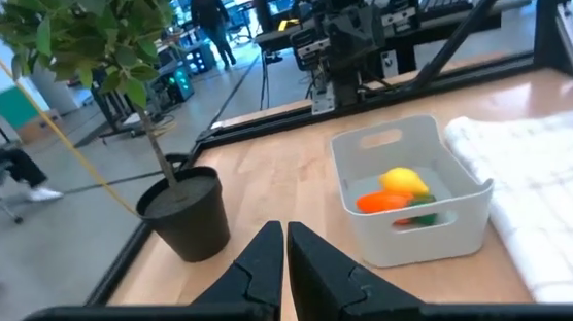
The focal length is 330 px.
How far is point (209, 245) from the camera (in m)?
0.457
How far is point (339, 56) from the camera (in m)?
0.492
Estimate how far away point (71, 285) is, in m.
2.014
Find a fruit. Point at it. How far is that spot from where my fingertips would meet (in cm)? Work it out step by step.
Where the fingertips would meet: at (287, 239), depth ~ 11.0 cm
Fruit: at (403, 180), depth ~ 41.2 cm
Ahead = object depth - fingertip depth = 41.2 - 11.0 = 30.2 cm
Right of the fingertips ~ 17.2 cm
Down from the fingertips ~ -2.0 cm
Total distance = sqrt(ahead**2 + right**2 + down**2) = sqrt(30.2**2 + 17.2**2 + (-2.0)**2) = 34.8 cm
